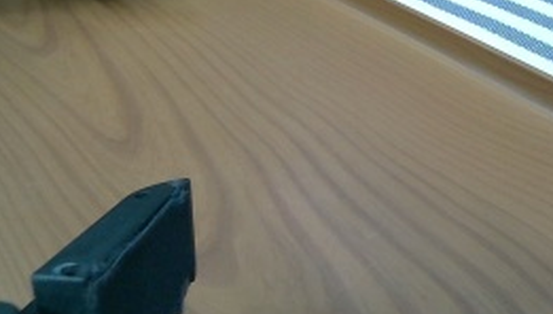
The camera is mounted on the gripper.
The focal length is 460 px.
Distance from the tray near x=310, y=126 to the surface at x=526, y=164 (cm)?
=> 8.7 cm
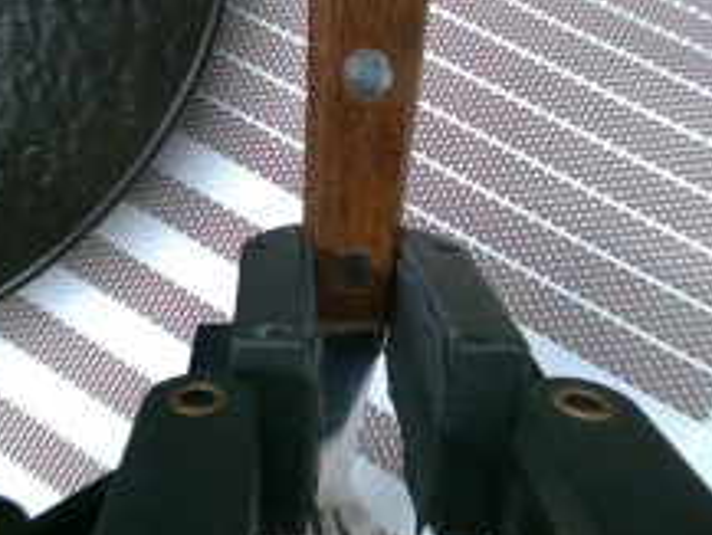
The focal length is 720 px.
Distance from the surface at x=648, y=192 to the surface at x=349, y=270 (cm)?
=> 11.9 cm
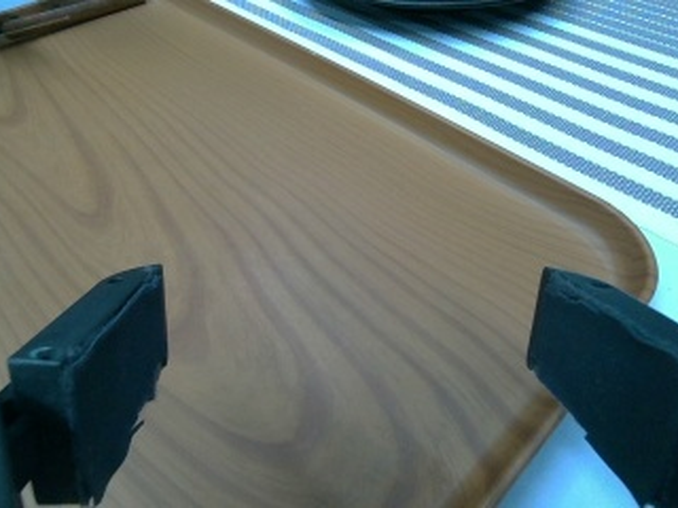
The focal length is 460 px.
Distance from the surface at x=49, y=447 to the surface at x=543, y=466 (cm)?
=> 12.4 cm
